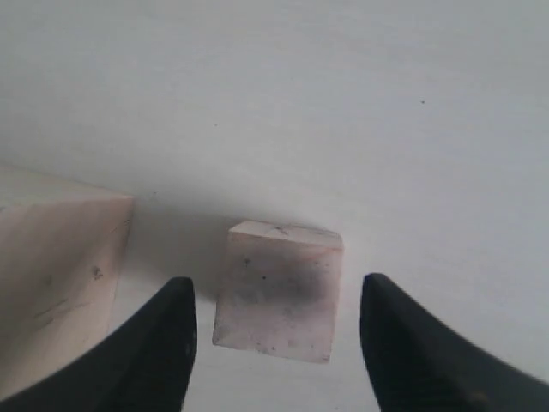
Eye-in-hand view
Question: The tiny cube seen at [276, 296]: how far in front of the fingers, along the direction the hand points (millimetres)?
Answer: approx. 20 mm

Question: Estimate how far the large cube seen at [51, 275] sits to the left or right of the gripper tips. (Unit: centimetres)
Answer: left by 7.7 cm

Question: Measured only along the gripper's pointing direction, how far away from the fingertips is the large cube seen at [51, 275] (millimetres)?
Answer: approx. 27 mm

